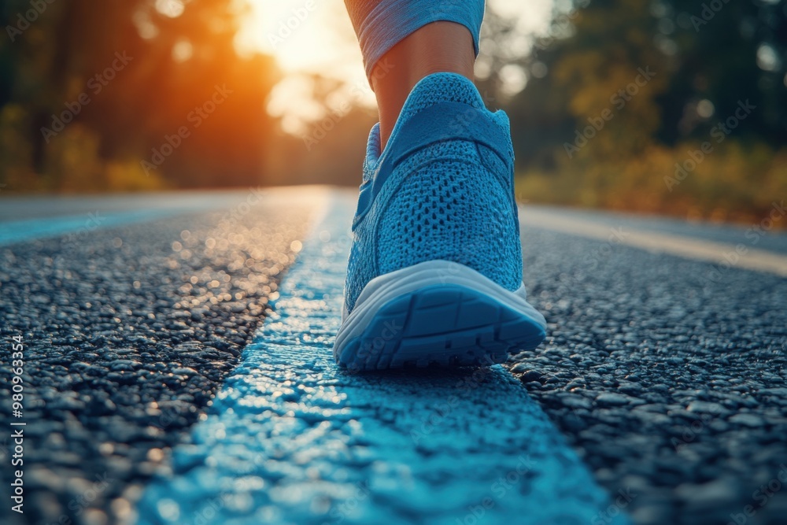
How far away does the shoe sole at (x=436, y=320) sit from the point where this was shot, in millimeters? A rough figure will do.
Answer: roughly 360 millimetres
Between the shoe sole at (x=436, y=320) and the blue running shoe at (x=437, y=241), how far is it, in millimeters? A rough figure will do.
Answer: roughly 42 millimetres
